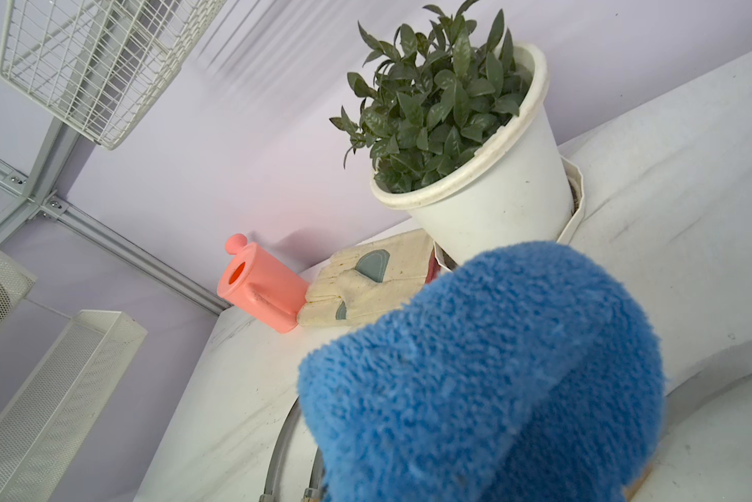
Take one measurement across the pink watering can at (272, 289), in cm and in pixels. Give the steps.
Actual size ≈ 12.6 cm
Edges: (230, 264), (301, 307)
Size in the image = √((301 − 230)² + (307 − 264)²) = 83 px
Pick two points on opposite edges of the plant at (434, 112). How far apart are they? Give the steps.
Actual size ≈ 10.7 cm
Edges: (408, 25), (452, 170)
Size in the image = √((452 − 408)² + (170 − 25)²) = 152 px
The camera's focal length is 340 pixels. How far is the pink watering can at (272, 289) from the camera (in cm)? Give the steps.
Depth = focal length × actual size / size in the image = 340 × 12.6 / 83 = 51.6 cm
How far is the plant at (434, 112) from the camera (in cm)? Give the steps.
Depth = focal length × actual size / size in the image = 340 × 10.7 / 152 = 23.9 cm
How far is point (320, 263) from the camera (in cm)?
63.4
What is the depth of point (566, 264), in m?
0.074
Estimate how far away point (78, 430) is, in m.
0.523
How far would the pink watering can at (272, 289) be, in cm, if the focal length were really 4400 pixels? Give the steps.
Depth = focal length × actual size / size in the image = 4400 × 12.6 / 83 = 668.0 cm
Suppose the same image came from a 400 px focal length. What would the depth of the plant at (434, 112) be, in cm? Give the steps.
Depth = focal length × actual size / size in the image = 400 × 10.7 / 152 = 28.2 cm
